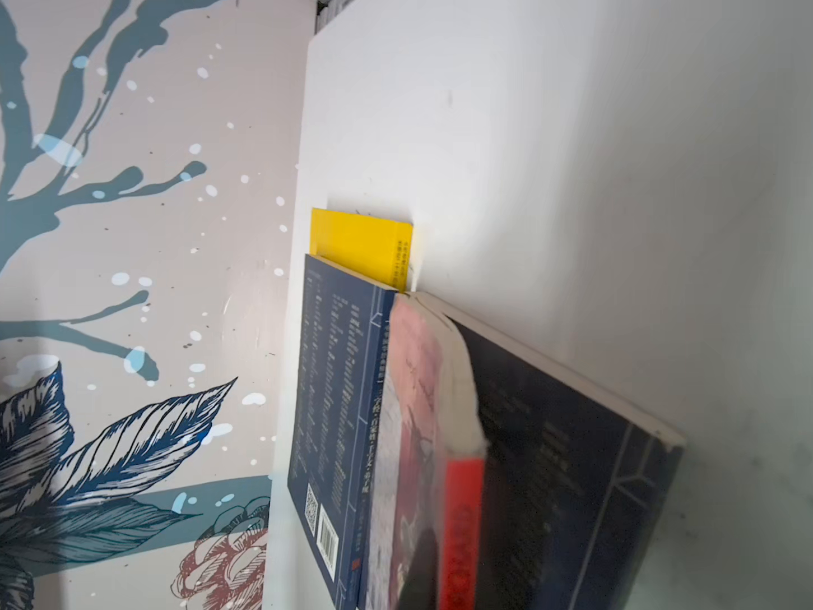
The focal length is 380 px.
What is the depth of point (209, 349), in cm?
46.1
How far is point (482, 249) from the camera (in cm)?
15.5
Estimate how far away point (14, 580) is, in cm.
43.1
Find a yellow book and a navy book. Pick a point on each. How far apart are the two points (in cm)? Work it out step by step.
Yellow book: pixel (365, 244), depth ~ 22.4 cm
Navy book: pixel (346, 302), depth ~ 22.0 cm
Gap across the image ~ 3.4 cm
Depth gap = 22.4 - 22.0 = 0.4 cm
Distance = sqrt(gap across the image**2 + depth gap**2) = sqrt(3.4**2 + 0.4**2) = 3.4 cm
